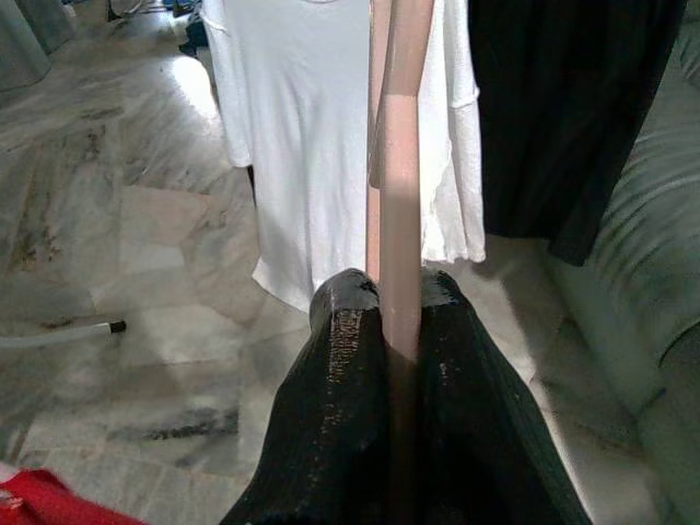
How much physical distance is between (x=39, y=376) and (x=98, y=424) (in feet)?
0.653

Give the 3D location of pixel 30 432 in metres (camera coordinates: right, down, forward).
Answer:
(-0.617, 0.336, 0.856)

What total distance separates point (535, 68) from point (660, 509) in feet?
2.181

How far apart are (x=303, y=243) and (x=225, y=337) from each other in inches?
11.28

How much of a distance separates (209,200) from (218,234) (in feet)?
0.476

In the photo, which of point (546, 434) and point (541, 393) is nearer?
point (546, 434)

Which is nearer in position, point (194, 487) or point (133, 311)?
point (194, 487)

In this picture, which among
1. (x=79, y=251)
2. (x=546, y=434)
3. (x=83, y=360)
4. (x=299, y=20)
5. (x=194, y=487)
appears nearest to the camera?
(x=546, y=434)

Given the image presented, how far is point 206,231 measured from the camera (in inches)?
45.40

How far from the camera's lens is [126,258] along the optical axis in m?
1.121

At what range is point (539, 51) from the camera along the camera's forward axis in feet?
1.731

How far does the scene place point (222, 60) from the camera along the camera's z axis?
67.0cm

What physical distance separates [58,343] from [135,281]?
205mm

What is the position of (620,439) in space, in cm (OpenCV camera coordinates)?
(45.8, 30.2, 73.6)

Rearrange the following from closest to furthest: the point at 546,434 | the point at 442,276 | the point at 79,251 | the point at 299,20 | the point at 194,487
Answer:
the point at 546,434, the point at 442,276, the point at 299,20, the point at 194,487, the point at 79,251

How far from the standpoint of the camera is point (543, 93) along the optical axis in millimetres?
552

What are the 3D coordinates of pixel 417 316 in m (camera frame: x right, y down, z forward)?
(0.011, 0.009, 0.069)

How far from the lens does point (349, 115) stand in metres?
0.553

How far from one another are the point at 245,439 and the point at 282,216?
1.351 feet

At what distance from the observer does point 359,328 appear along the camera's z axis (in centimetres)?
6.6

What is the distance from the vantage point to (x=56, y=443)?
837mm

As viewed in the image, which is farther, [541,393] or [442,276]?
[541,393]

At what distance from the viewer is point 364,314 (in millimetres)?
69
